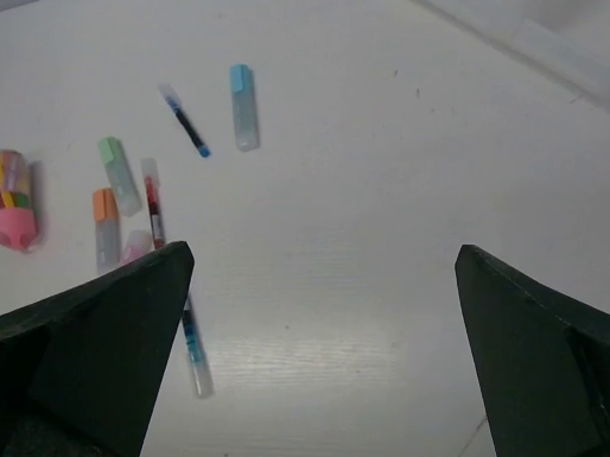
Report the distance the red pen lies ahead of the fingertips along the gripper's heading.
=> 28.2 centimetres
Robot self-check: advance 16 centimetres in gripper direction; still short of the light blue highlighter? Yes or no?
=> yes
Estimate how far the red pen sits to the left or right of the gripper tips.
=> 21.5 centimetres left
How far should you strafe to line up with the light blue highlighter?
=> 11.0 centimetres left
